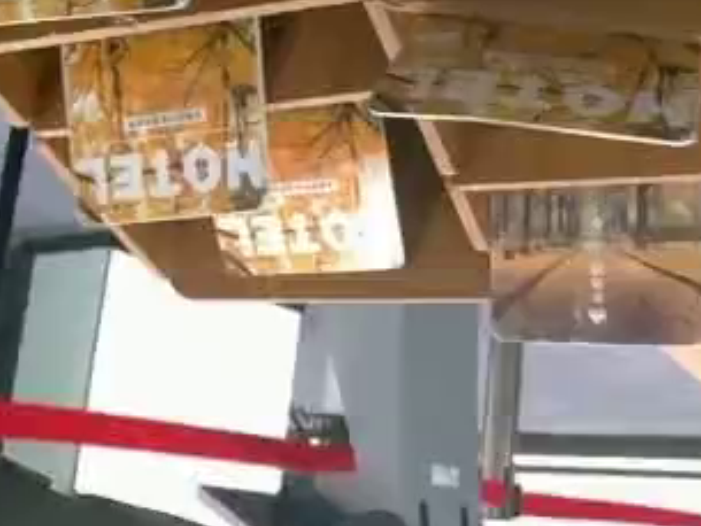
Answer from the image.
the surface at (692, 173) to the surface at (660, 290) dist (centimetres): 3
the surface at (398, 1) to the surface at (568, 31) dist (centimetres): 3
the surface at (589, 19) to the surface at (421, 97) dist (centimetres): 3
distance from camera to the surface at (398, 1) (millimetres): 177
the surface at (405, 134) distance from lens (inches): 10
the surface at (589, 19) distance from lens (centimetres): 16
